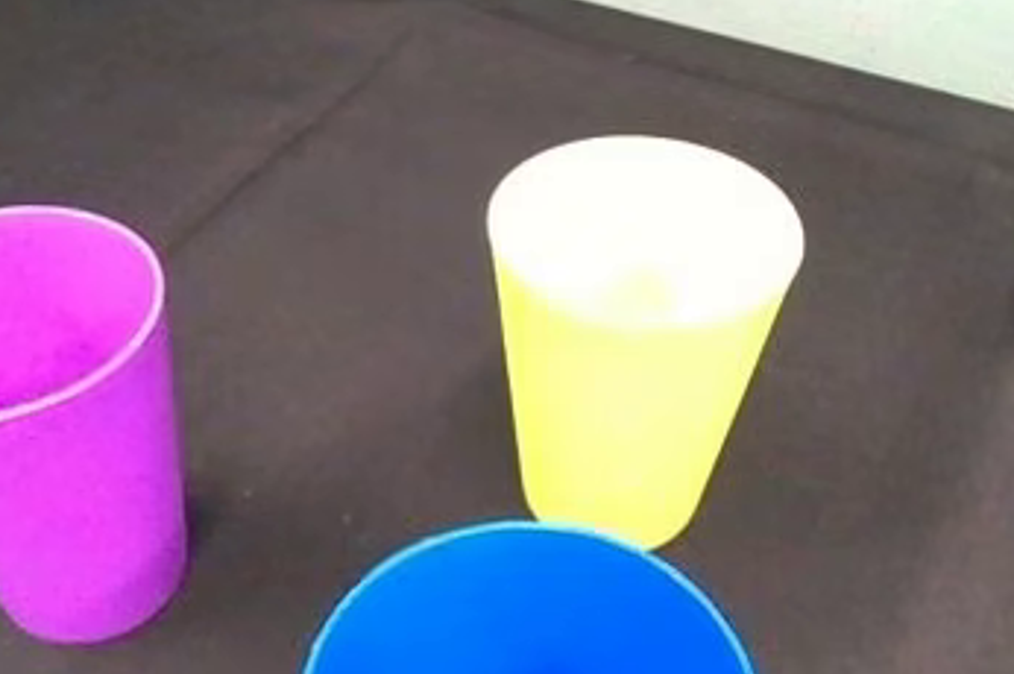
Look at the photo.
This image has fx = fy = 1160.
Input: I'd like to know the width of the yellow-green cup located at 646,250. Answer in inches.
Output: Looks like 2.2 in.
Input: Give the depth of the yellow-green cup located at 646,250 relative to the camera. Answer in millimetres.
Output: I'd say 270 mm.
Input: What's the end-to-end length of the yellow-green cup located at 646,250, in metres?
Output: I'd put the yellow-green cup located at 646,250 at 0.091 m.
